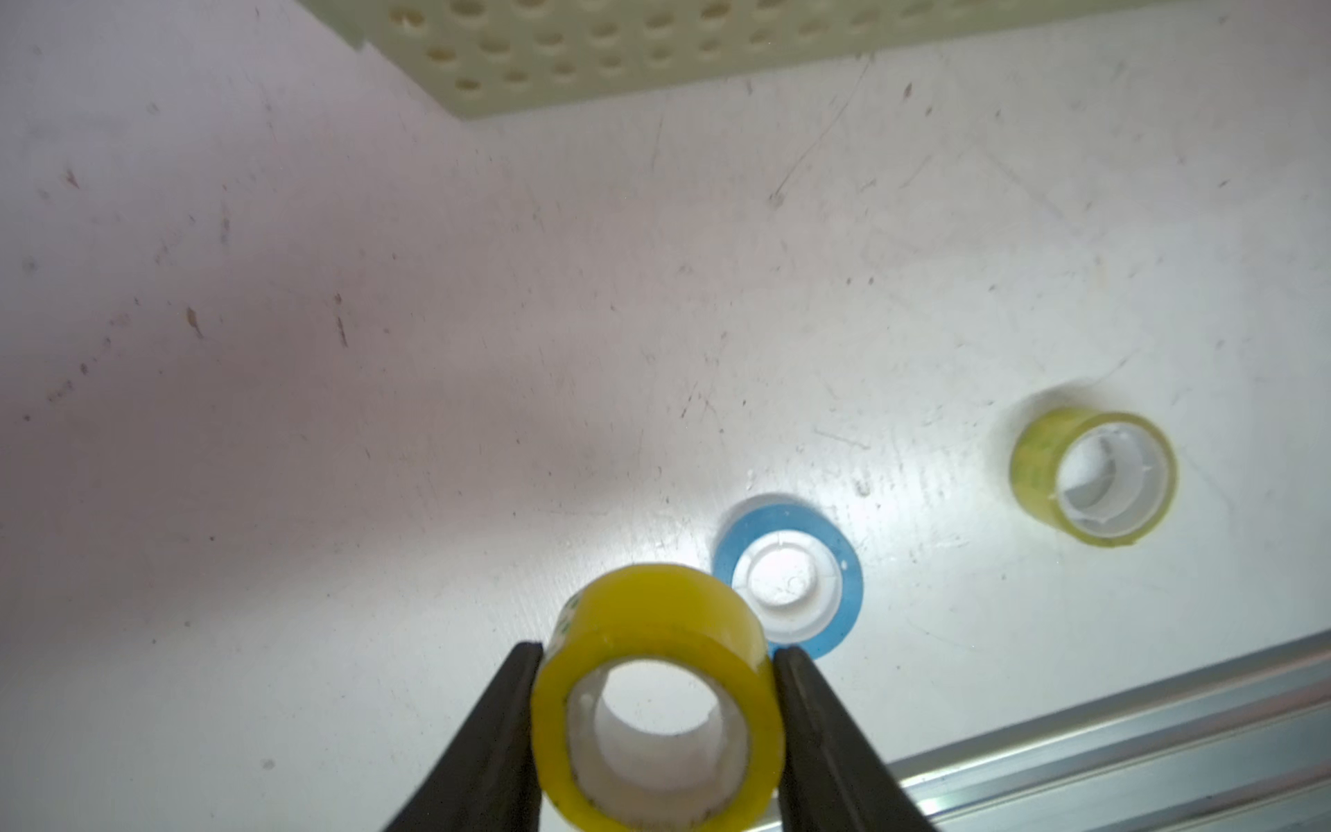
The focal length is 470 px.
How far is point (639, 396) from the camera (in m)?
0.170
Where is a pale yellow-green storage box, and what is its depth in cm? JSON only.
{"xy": [496, 56], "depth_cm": 12.8}
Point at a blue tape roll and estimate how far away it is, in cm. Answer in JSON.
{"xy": [773, 518], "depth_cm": 16.8}
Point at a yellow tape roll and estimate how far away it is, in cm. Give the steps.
Position in the image: (621, 778)
Endpoints: (532, 698), (776, 698)
Span in pixels = 776 - 532 = 244 px
Actual span ≈ 4.1 cm
Depth = focal length * actual span / span in pixels = 470 * 4.1 / 244 = 7.9 cm
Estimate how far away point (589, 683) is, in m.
0.081
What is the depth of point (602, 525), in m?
0.174
